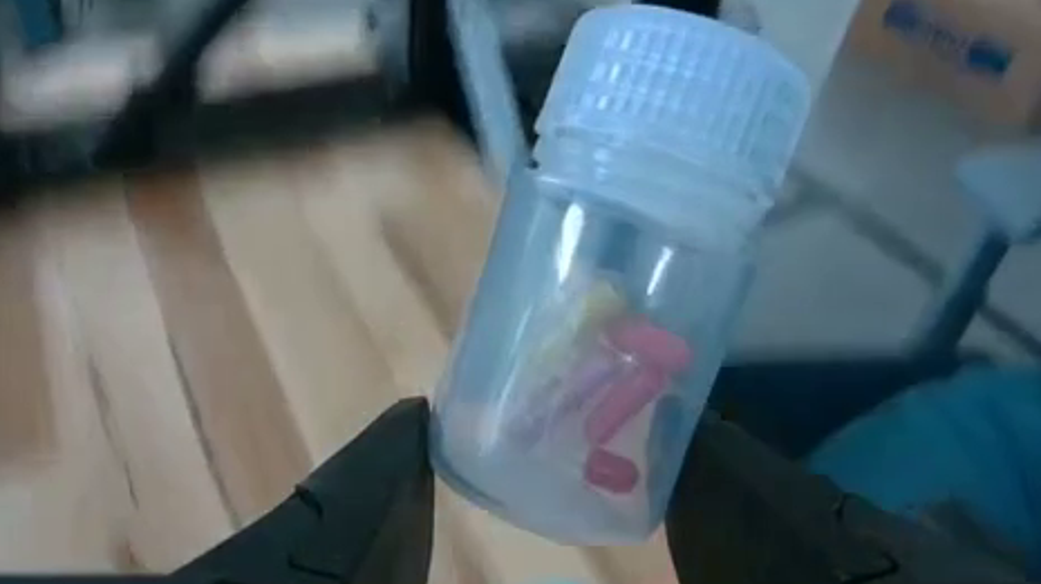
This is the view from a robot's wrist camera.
Find the distance between the bottle at (589, 347) and the white cap at (674, 88). (Unit: cm)
Answer: 3.3
How wide must the gripper open to fit around the bottle at (589, 347)? (Unit: cm)
Answer: 3.3
If you measured the bottle at (589, 347) with a tape, what would you get along its longest side? (Unit: cm)
Answer: 6.6
Depth reading at the bottle at (589, 347)? (Unit: cm)
Answer: 8.9
